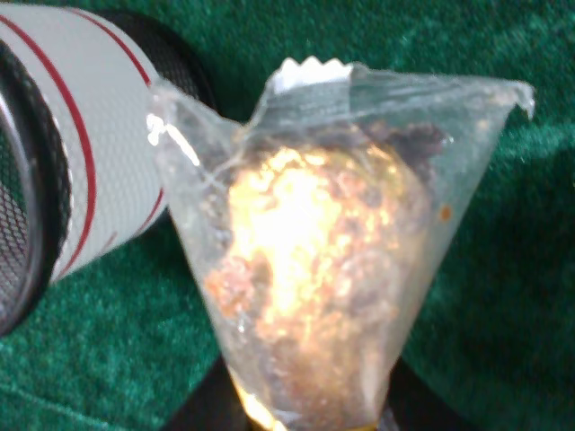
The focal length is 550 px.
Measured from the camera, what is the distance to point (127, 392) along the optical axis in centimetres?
24.9

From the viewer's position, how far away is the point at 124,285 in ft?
0.761

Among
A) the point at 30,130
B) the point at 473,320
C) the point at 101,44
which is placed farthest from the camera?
the point at 473,320

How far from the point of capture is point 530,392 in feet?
0.632

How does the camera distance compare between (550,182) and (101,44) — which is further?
(550,182)

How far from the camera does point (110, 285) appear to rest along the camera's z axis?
234mm

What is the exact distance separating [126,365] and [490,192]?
0.170m

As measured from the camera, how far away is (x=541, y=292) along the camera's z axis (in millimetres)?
181

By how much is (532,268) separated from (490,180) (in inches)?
1.28

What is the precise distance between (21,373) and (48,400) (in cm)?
1.9

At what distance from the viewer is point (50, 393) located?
0.868 feet

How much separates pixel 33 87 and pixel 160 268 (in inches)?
4.57

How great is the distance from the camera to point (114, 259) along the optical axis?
229mm

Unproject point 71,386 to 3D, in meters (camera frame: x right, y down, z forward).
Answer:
(-0.102, 0.080, 0.259)

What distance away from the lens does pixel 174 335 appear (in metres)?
0.231

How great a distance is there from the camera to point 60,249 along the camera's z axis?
12.7cm

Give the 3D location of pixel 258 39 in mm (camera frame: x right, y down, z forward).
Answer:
(-10, -59, 184)

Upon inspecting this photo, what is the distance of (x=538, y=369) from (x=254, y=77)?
14.0 cm

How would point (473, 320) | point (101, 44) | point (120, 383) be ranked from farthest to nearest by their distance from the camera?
point (120, 383)
point (473, 320)
point (101, 44)

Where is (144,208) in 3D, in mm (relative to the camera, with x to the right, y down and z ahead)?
(-43, -2, 164)

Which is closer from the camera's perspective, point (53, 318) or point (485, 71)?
point (485, 71)

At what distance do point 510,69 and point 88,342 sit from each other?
203mm
